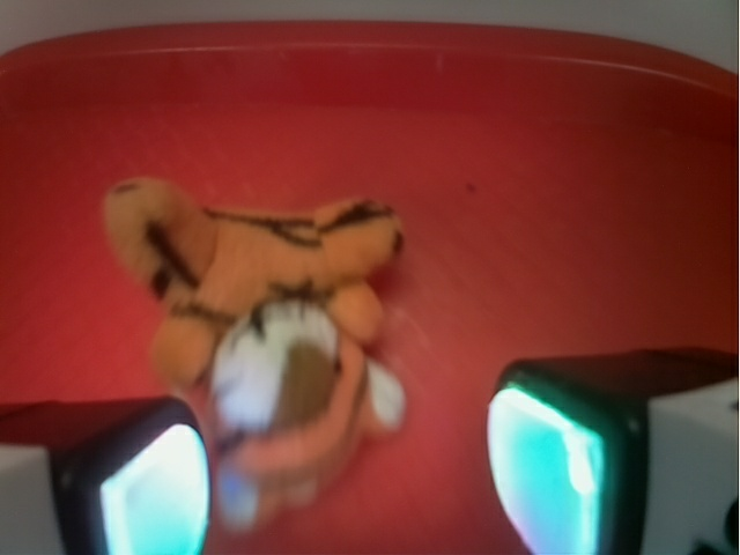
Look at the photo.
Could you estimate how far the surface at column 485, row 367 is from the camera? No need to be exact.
99 mm
